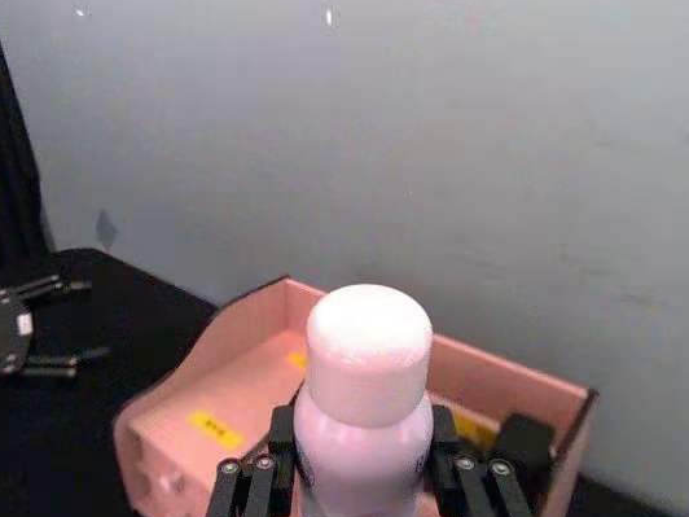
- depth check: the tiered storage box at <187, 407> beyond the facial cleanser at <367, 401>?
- Yep
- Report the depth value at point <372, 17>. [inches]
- 17.3 inches
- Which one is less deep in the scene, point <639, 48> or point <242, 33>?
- Point <639, 48>
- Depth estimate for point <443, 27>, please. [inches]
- 15.9 inches
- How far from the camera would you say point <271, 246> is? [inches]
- 24.1 inches
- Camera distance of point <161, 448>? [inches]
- 13.7 inches
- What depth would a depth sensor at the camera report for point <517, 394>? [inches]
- 14.0 inches
